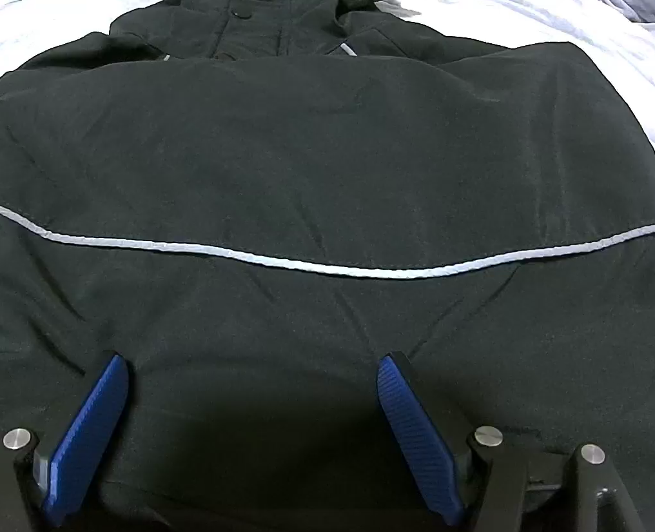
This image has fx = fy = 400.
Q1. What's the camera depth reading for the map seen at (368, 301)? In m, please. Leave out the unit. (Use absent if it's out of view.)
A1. absent

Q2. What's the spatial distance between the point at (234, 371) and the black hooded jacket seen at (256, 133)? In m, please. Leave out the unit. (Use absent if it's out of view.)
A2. 0.089

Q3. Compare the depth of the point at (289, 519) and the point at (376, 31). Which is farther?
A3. point at (376, 31)

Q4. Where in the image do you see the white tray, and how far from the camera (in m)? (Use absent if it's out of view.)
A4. absent

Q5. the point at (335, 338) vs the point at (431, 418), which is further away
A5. point at (335, 338)

